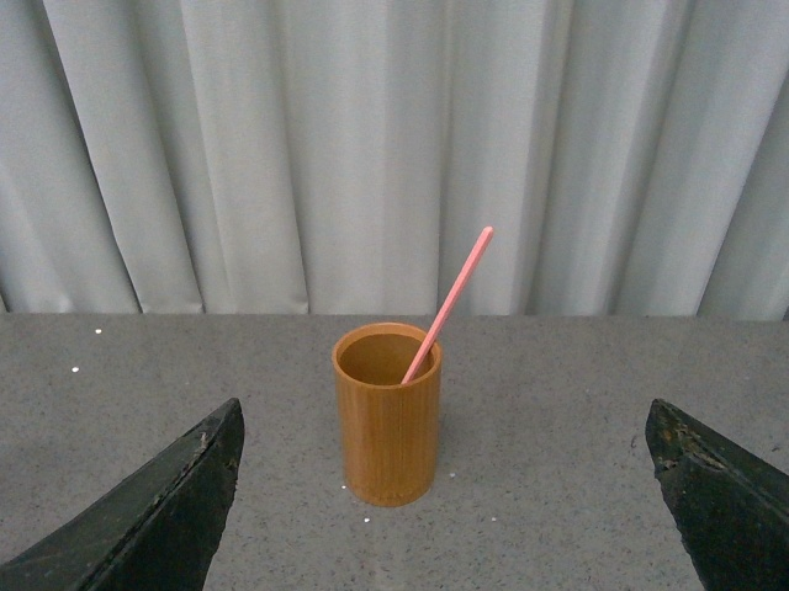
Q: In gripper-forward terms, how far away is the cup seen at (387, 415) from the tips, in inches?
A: Approx. 7.3 inches.
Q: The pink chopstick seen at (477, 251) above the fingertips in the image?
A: Yes.
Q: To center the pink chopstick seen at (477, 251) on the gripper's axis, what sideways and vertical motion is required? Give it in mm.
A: It's 52 millimeters to the right and 79 millimeters down in the gripper's frame.
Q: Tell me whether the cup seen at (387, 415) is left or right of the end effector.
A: It's left for the cup seen at (387, 415).
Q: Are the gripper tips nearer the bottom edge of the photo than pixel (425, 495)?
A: No.
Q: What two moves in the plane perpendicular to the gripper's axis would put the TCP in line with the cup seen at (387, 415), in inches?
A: The alignment correction needed for the cup seen at (387, 415) in gripper coordinates is 0.5 inches to the left and 6.9 inches down.
